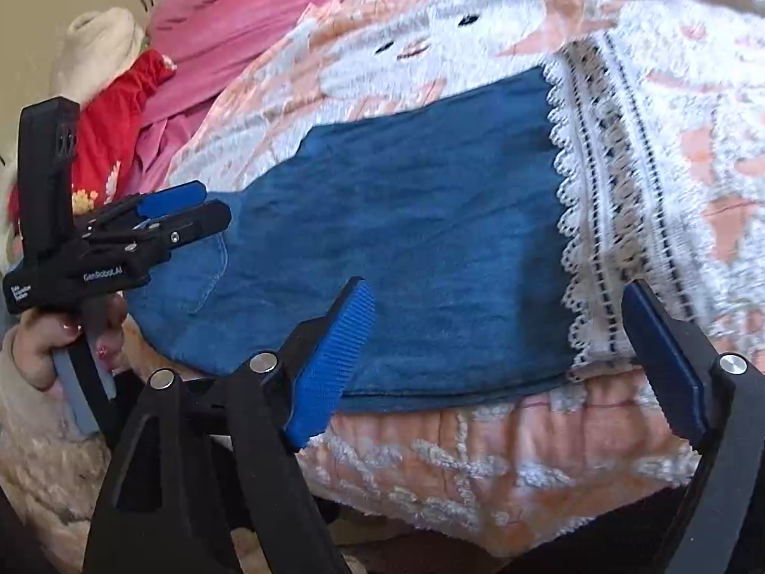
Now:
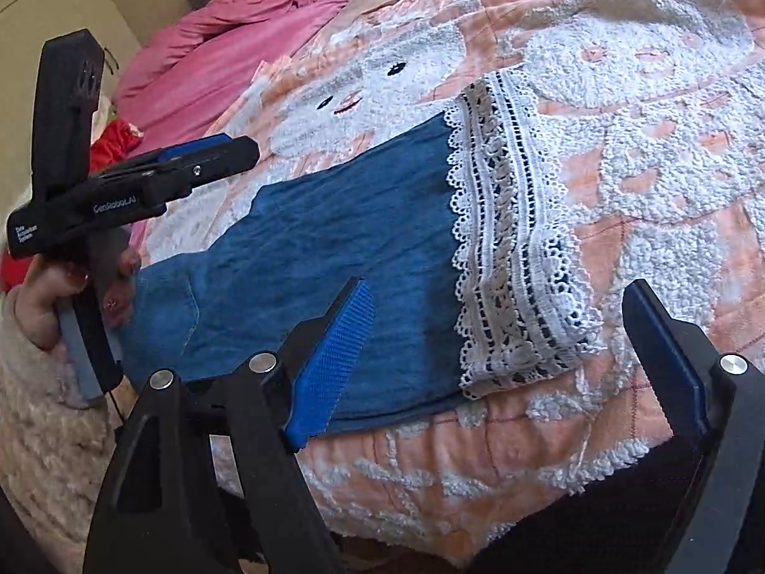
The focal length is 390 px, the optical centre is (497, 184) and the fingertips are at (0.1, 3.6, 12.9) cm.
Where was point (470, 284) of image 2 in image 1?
[583, 253]
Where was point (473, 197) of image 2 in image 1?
[581, 159]
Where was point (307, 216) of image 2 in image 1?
[371, 162]
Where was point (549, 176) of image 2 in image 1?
[668, 147]
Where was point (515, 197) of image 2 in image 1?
[634, 163]
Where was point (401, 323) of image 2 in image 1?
[489, 291]
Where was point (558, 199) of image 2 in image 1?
[683, 171]
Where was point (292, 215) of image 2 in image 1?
[351, 159]
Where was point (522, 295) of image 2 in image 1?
[662, 269]
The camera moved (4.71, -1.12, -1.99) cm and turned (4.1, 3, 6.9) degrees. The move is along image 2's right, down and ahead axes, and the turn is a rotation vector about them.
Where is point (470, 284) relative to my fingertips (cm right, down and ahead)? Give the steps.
Match in image 1: (583, 253)
Lens distortion: small
With the camera's turn undone = (583, 253) rotated by (-4.1, -3, -6.9) degrees = (572, 272)
Disparity in x = 572 − 470 = 102 px
Pixels from centre = 572 − 497 = 75 px
Depth = (focal length × move right − pixels from centre × move ahead) / disparity = (390 × 4.71 − 75 × (-1.99)) / 102 = (1836.9 − (-149.25)) / 102 = 1986.15 / 102 = 19.5 cm
Right of the camera ≈ -1.4 cm
Down from the camera ≈ 5.2 cm
Offset = (right, down, depth) − fingertips = (-1.4, 5.2, 19.5) − (0.1, 3.6, 12.9) = (-1.5, 1.6, 6.6) cm
Between the fingers? no
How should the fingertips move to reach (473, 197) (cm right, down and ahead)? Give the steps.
Match in image 1: (581, 159)
Lens distortion: small
With the camera's turn undone = (581, 159) rotated by (-4.1, -3, -6.9) degrees = (558, 178)
Disparity in x = 558 − 473 = 85 px
Pixels from centre = 558 − 497 = 61 px
Depth = (focal length × move right − pixels from centre × move ahead) / disparity = (390 × 4.71 − 61 × (-1.99)) / 85 = (1836.9 − (-121.39)) / 85 = 1958.29 / 85 = 23.0 cm
Right of the camera = (x − centre x) × depth / focal length = (473 − 497) × 23.0 / 390 = -1.4 cm
Down from the camera = (y − centre y) × depth / focal length = (197 − 184) × 23.0 / 390 = 0.8 cm
Offset = (right, down, depth) − fingertips = (-1.4, 0.8, 23.0) − (0.1, 3.6, 12.9) = (-1.5, -2.8, 10.1) cm
Between the fingers? no
